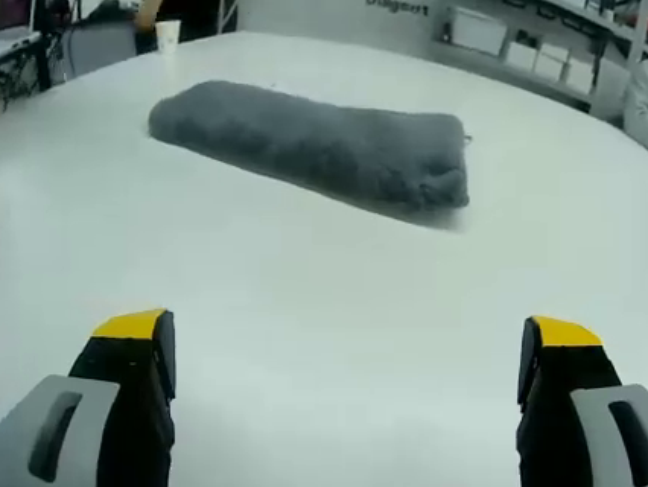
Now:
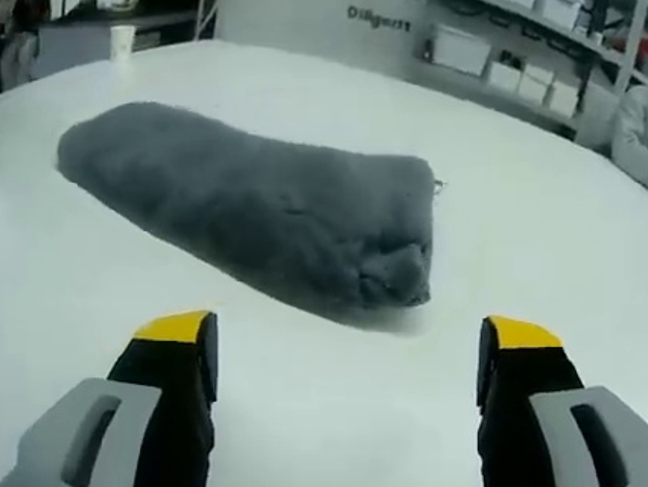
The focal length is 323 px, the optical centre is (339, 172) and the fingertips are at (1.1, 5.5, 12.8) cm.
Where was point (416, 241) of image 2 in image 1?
[457, 168]
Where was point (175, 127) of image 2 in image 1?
[254, 97]
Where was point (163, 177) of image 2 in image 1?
[259, 131]
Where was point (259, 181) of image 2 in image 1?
[334, 131]
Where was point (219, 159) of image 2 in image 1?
[298, 117]
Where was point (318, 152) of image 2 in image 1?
[369, 113]
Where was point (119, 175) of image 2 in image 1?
[220, 132]
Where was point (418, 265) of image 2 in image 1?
[459, 181]
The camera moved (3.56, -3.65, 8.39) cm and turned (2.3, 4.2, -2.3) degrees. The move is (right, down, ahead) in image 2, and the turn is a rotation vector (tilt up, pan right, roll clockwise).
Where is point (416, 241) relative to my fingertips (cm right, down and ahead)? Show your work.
Same point in image 1: (457, 168)
Lens distortion: small
Corrected for the turn = (457, 168) rotated by (-2.3, -4.2, 2.3) degrees = (431, 185)
Shift in y = 185 - 241 = -56 px
Pixels from centre = 185 - 172 = 13 px
Depth = (focal length * move down - pixels from centre * move ahead) / shift = (323 * (-3.65) - 13 * 8.39) / (-56) = (-1178.95 - 109.07) / (-56) = -1288.02 / (-56) = 23.0 cm
Right of the camera ≈ 5.7 cm
Down from the camera ≈ 5.1 cm
From the fingertips = (right, down, depth) - fingertips = (5.7, 5.1, 23.0) - (1.1, 5.5, 12.8) = (4.6, -0.4, 10.2) cm
Would the fingertips close on that exact spot? no
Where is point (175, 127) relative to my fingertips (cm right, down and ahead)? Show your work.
Same point in image 1: (254, 97)
Lens distortion: too large to triangulate
Depth ≈ 29.3 cm
Right of the camera ≈ -16.5 cm
Down from the camera ≈ -4.6 cm
From the fingertips = (right, down, depth) - fingertips = (-16.5, -4.6, 29.3) - (1.1, 5.5, 12.8) = (-17.6, -10.1, 16.5) cm
Would the fingertips close on that exact spot? no
